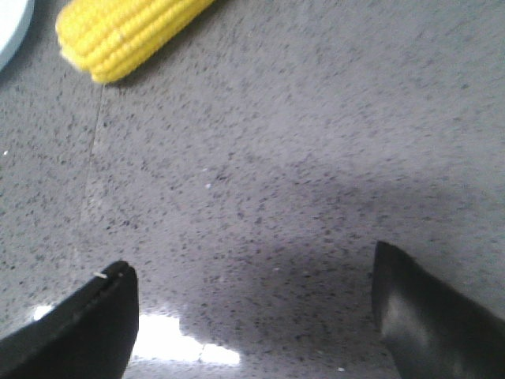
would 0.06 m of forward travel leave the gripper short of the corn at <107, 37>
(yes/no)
yes

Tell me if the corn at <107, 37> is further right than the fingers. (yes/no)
no

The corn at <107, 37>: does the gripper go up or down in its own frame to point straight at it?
up

